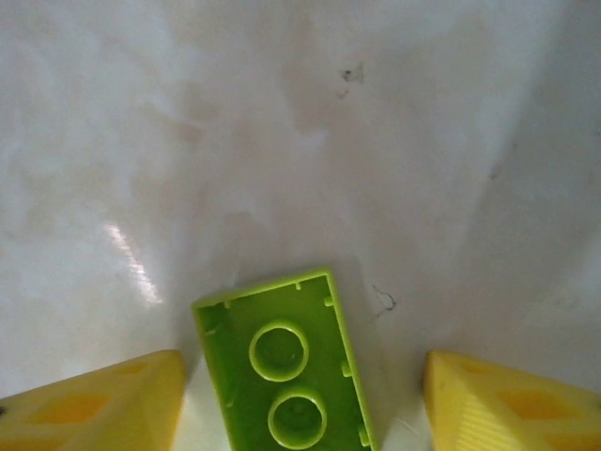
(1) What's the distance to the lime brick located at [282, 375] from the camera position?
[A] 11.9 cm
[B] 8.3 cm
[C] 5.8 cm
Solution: B
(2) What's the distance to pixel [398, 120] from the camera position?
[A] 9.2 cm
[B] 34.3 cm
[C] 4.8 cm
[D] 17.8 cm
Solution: A
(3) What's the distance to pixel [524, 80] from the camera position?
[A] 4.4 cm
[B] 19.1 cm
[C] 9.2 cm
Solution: C
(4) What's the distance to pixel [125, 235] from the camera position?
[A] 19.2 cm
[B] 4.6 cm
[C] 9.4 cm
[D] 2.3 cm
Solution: C
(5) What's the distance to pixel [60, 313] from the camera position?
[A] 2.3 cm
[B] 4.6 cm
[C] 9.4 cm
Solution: C
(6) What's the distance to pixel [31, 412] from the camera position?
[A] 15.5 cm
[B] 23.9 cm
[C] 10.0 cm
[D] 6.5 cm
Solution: D
